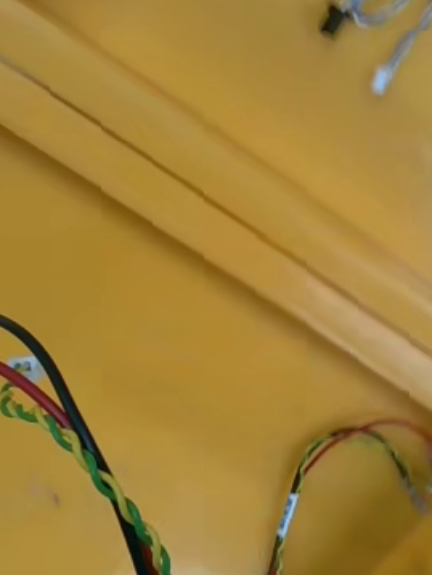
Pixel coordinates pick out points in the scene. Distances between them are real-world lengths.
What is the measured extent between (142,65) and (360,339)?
13.0cm

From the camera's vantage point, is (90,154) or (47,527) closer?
(90,154)

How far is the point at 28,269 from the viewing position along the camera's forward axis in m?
0.26

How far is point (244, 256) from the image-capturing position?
0.20 m

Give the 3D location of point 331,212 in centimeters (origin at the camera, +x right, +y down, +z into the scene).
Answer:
(4.6, -3.0, 26.5)

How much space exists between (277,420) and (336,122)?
0.13 m

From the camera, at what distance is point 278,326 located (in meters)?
0.28

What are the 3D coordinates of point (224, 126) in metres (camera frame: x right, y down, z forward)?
(0.003, -0.062, 0.253)

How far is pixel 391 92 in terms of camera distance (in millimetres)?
255

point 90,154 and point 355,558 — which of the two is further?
point 355,558

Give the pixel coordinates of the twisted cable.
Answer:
[103, 477]

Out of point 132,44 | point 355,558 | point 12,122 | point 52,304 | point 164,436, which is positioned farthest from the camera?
point 355,558

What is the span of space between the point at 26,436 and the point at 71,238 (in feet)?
0.31

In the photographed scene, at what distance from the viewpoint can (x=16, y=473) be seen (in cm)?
28.3

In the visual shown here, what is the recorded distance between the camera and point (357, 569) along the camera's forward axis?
0.31m

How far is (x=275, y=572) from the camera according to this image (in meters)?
0.31

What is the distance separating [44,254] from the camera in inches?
10.21
